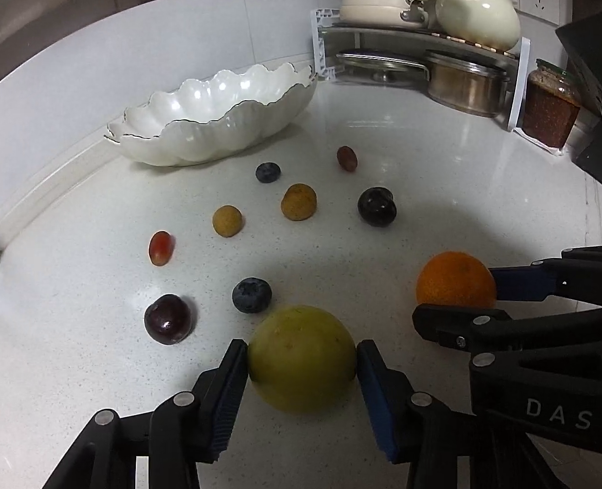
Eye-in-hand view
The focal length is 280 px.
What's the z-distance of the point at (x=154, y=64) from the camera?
35.6 cm
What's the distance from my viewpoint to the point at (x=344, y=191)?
23.4 cm
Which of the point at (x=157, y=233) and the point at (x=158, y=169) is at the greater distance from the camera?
The point at (x=158, y=169)
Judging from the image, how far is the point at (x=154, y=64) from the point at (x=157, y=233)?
36.4 cm
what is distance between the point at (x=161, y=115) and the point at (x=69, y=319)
34.5 cm
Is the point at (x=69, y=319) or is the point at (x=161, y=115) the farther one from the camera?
The point at (x=161, y=115)
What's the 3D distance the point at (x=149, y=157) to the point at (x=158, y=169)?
5.8 cm
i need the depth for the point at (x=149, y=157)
25.8 cm
